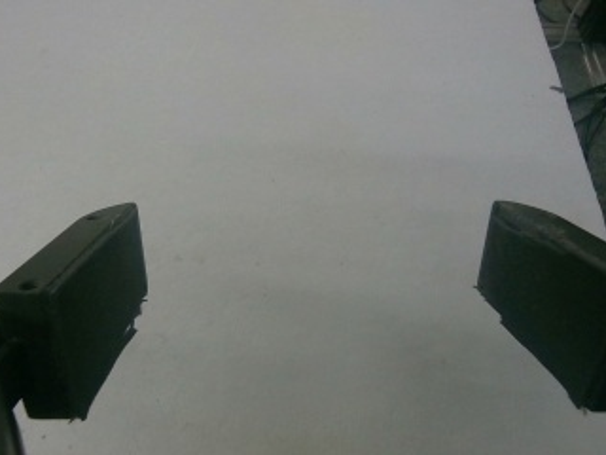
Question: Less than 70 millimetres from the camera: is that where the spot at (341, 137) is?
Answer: no

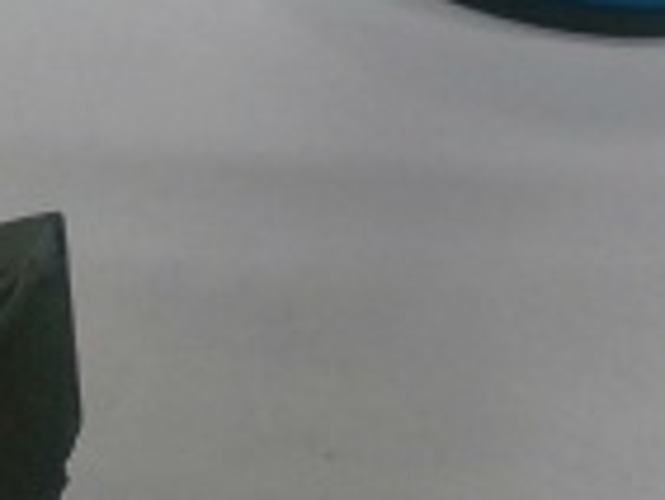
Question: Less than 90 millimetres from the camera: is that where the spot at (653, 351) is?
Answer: no

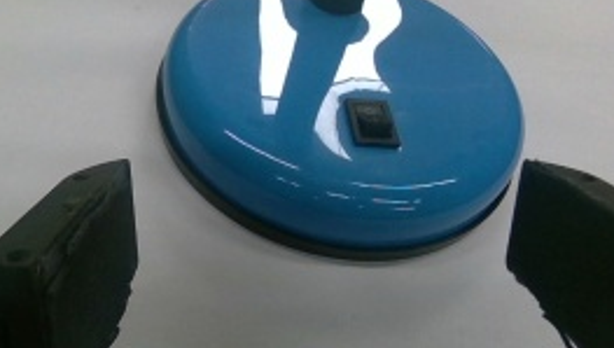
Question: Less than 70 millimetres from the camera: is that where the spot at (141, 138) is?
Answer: no

